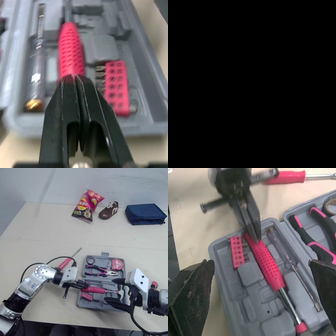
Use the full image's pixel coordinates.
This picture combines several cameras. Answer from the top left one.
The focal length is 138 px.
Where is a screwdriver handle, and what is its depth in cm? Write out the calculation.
Location: (70, 49)
Edges: (58, 50), (82, 48)
Span in pixels = sqrt((82 - 58)**2 + (50 - 48)**2) = 24 px
Real span ~ 2.3 cm
Distance = focal length * real span / span in pixels = 138 * 2.3 / 24 = 13.2 cm
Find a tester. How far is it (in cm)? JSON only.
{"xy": [37, 70], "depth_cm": 12.0}
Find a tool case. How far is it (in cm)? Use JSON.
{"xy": [143, 70], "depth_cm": 12.5}
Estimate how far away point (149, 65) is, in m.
0.125
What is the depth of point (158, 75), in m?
0.118
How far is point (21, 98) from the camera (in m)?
0.101
